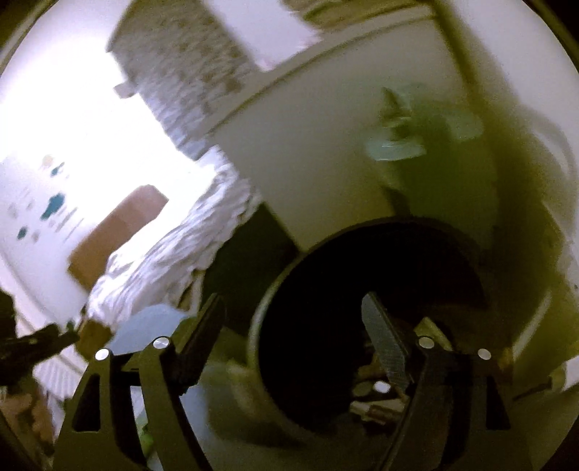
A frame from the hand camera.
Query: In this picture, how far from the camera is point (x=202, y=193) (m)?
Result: About 1.606 meters
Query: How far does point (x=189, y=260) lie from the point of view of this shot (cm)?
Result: About 70.8 centimeters
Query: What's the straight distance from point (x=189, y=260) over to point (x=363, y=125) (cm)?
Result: About 65.4 centimeters
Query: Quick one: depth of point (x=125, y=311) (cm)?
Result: About 79.8 centimeters
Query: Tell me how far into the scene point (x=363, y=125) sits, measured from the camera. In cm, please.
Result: About 36.9 centimeters
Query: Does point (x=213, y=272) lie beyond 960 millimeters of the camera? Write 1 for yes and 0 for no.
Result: 0
